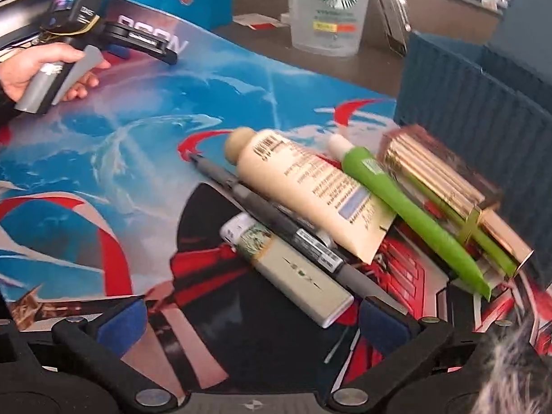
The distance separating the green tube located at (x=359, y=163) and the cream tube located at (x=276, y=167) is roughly 60 millimeters.
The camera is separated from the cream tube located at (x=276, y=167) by 197 millimeters.
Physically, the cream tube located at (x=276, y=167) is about 118 millimeters in length.
